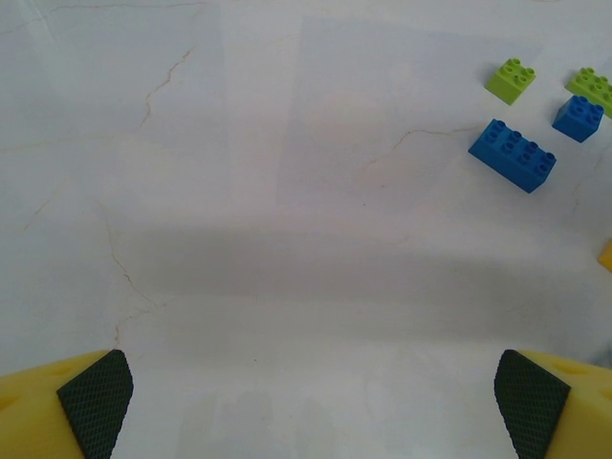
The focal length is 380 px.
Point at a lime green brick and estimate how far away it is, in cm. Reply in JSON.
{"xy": [511, 80], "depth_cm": 35.2}
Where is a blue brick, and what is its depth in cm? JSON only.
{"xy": [500, 147], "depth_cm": 31.2}
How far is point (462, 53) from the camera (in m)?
0.387
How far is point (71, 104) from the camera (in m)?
0.292
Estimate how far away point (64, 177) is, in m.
0.265
